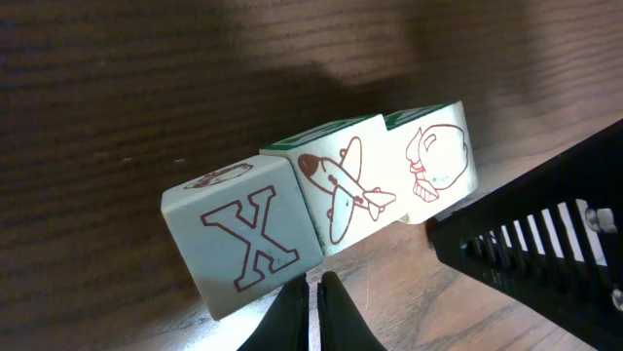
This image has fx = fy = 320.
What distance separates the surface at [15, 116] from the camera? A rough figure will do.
8 cm
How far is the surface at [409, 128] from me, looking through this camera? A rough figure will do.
9 cm
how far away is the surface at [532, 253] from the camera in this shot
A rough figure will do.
10 cm
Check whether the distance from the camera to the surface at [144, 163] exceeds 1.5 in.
yes
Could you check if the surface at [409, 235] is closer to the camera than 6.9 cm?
no
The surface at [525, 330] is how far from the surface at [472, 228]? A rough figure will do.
11 cm
